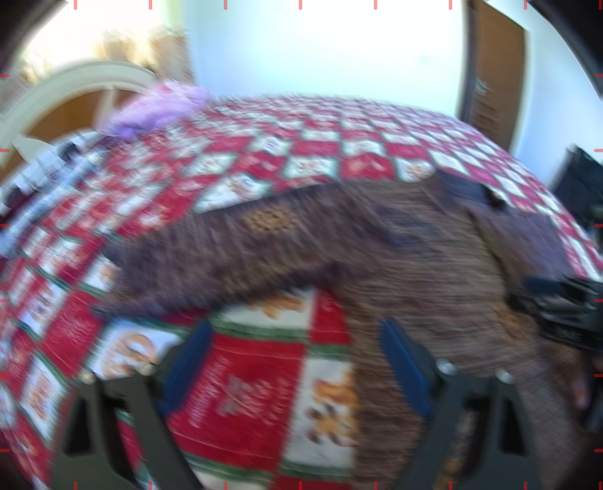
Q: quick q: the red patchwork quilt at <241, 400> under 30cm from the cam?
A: yes
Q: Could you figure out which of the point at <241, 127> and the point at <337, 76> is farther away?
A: the point at <337, 76>
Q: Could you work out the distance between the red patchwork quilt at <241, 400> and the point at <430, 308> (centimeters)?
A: 15.5cm
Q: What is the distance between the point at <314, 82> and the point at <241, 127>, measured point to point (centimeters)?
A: 166.4cm
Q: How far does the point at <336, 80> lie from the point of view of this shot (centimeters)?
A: 159.3cm
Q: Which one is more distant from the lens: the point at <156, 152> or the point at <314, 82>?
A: the point at <314, 82>
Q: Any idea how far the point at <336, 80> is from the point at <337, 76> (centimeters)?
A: 3.7cm
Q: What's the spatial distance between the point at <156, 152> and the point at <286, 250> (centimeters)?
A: 51.8cm
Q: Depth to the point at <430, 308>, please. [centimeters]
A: 15.8cm
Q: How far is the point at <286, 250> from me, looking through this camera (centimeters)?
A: 21.5cm
